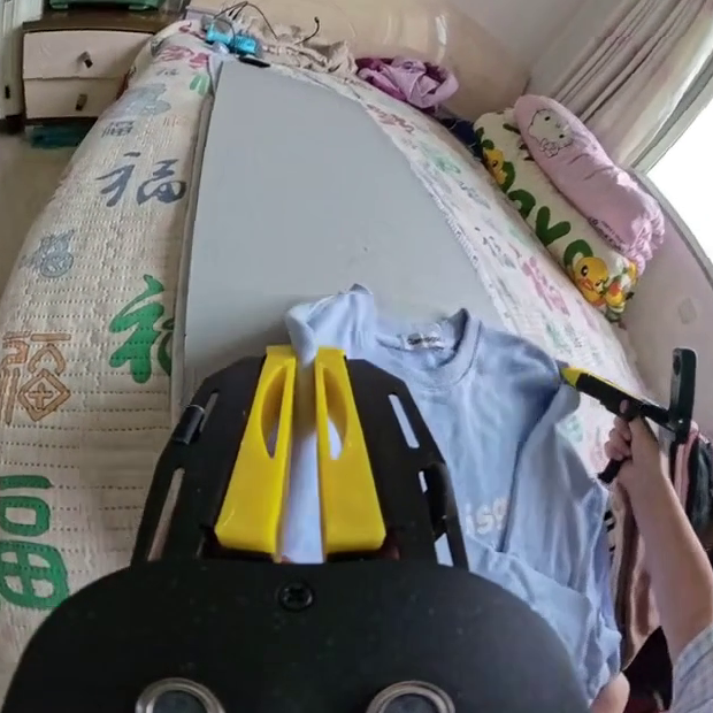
- Estimate how far from the lens the surface at <129, 300> is. [metres] Just the number.
= 0.214
- how about the surface at <66, 346>, is it farther than 0.09 meters from the camera
= yes
- What's the additional depth of the surface at <415, 153> compared with the surface at <21, 315>, in metres? Just the number.
= 0.634
- Tell me the distance from the camera to the surface at <361, 74>. [metres] Just the number.
= 1.122
